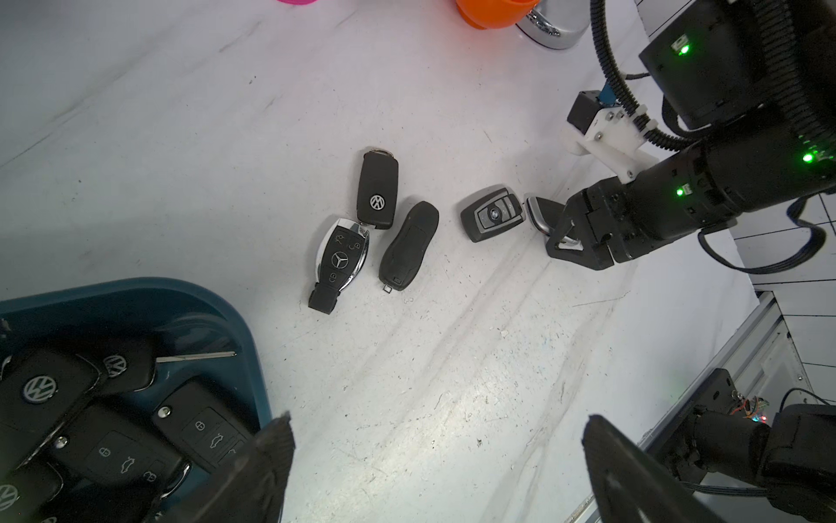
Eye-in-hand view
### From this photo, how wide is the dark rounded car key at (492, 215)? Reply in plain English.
The span of the dark rounded car key at (492, 215) from edge to edge is 0.037 meters.

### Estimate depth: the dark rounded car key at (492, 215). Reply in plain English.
The dark rounded car key at (492, 215) sits 0.286 meters from the camera.

